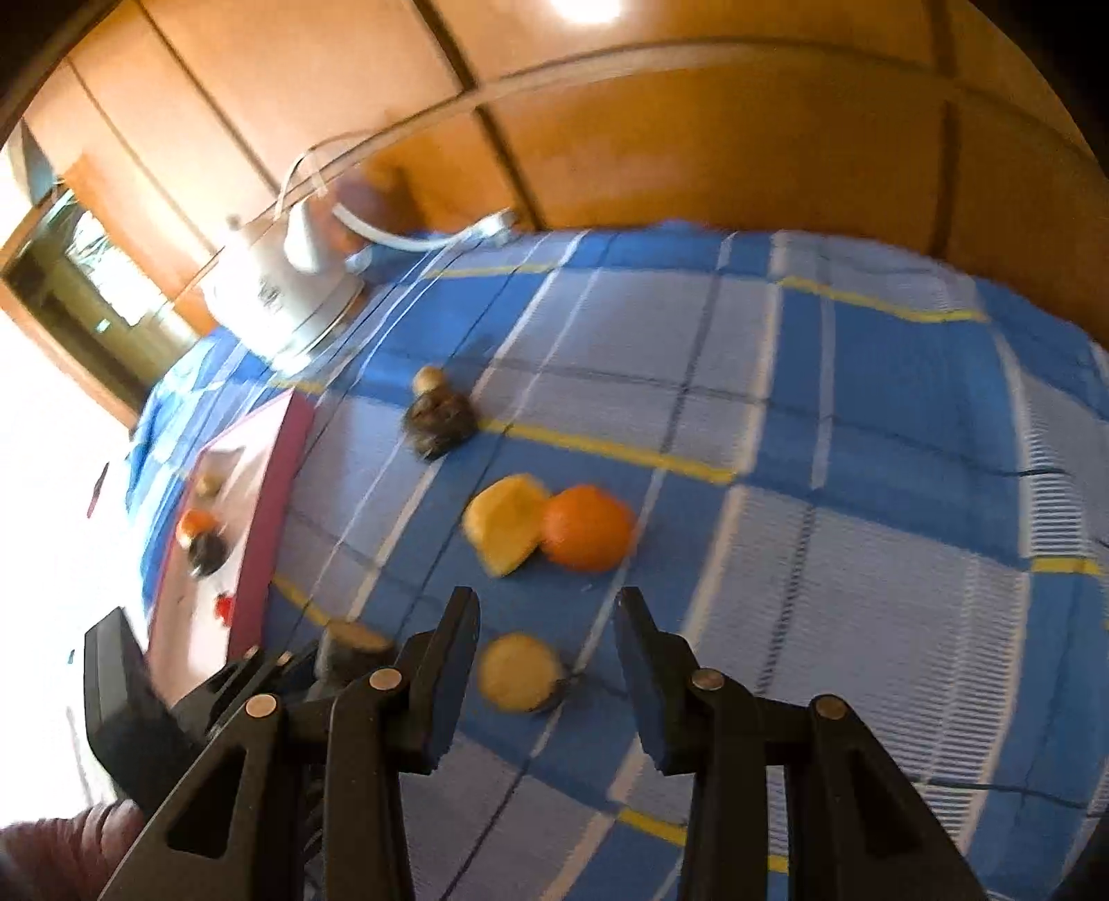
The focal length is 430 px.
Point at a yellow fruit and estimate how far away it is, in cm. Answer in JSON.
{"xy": [502, 520], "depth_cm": 19.2}
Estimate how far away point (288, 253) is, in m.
0.32
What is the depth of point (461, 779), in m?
0.16
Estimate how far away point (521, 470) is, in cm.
23.2
